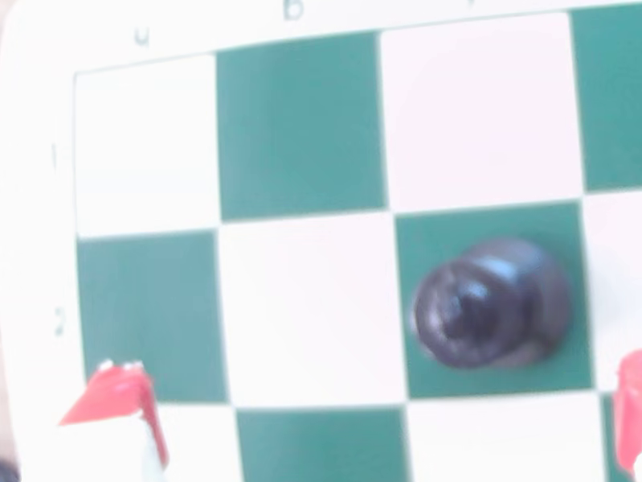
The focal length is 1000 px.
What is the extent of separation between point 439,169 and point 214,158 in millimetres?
49

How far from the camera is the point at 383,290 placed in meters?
0.198

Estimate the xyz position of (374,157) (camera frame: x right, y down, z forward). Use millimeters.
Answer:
(11, -17, 200)

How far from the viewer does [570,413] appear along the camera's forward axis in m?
0.186

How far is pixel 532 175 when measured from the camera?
190mm

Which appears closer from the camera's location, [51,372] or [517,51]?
[517,51]

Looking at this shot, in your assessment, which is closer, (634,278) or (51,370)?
(634,278)

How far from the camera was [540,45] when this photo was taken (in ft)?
0.626

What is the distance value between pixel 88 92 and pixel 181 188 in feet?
0.114

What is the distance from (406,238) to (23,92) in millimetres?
103

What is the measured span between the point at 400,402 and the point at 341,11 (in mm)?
81

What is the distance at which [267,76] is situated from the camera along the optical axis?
20.8 centimetres

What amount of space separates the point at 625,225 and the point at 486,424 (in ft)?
0.156

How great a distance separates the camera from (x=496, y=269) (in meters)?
0.145

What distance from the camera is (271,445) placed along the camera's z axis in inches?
8.04

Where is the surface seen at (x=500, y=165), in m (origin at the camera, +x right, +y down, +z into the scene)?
(0.035, -0.015, 0.192)

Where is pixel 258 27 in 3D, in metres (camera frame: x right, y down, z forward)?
(-0.014, -0.045, 0.209)

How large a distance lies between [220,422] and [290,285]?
0.034m

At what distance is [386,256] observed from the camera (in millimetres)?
198

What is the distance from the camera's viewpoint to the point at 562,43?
0.190 m
